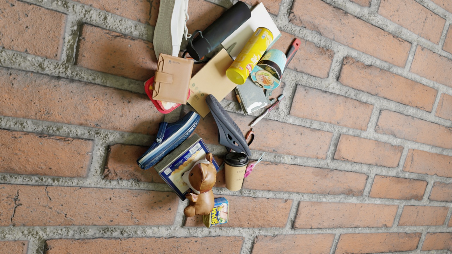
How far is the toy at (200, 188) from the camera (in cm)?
107.6
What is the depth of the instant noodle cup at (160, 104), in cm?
99.4
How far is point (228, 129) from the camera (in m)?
1.09
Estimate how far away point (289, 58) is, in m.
1.24
